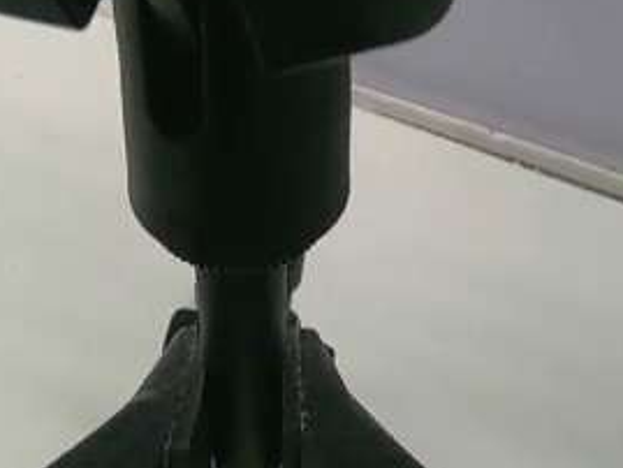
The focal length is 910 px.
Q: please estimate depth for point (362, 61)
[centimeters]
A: 52.4 cm
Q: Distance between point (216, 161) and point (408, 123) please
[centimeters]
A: 42.6 cm
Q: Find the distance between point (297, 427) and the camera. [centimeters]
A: 10.1 cm
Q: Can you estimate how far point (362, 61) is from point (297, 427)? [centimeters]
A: 44.1 cm
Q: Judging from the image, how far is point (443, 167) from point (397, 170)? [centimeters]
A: 2.6 cm
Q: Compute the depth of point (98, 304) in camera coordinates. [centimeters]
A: 40.6 cm
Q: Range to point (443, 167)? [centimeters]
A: 48.7 cm
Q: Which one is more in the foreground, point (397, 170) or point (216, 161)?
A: point (216, 161)
